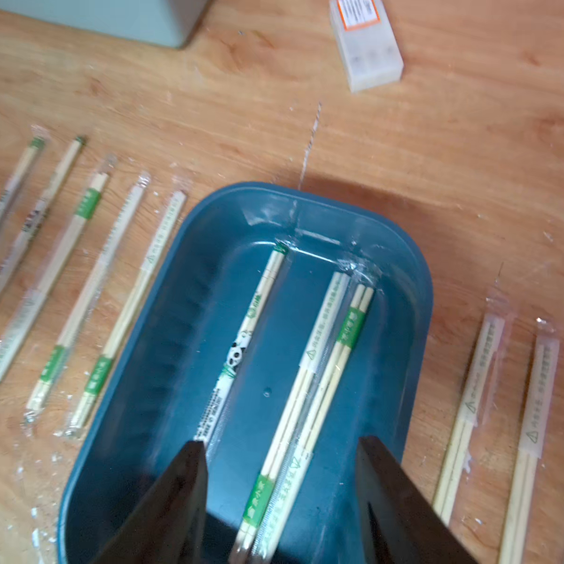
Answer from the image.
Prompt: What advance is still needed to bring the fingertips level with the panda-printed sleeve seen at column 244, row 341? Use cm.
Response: around 13.4 centimeters

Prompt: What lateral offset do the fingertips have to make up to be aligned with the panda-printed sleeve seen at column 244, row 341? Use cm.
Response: left: 3.0 centimeters

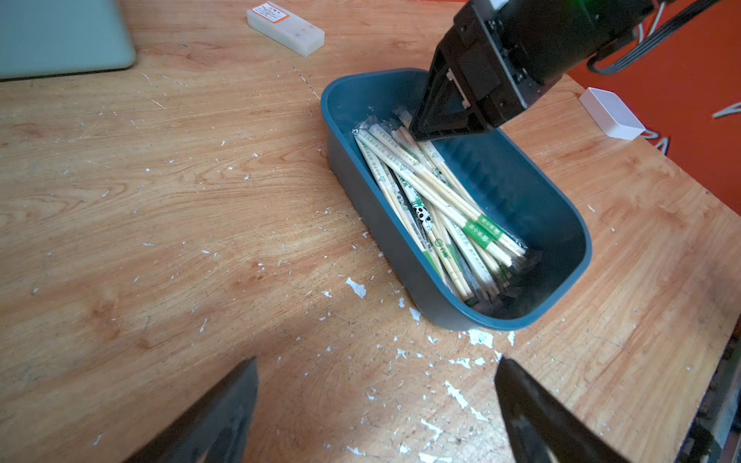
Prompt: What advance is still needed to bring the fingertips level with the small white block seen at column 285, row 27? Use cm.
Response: around 36.9 centimeters

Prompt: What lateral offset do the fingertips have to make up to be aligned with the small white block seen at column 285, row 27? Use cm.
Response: left: 12.1 centimeters

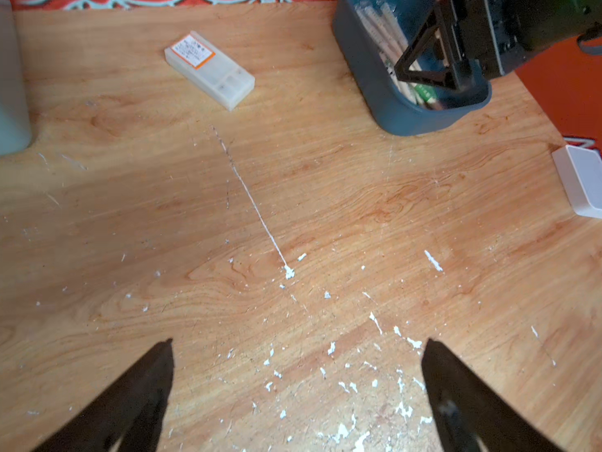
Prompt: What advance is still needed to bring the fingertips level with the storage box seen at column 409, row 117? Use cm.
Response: around 27.8 centimeters

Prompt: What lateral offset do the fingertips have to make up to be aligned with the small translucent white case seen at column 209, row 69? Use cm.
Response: left: 10.0 centimeters

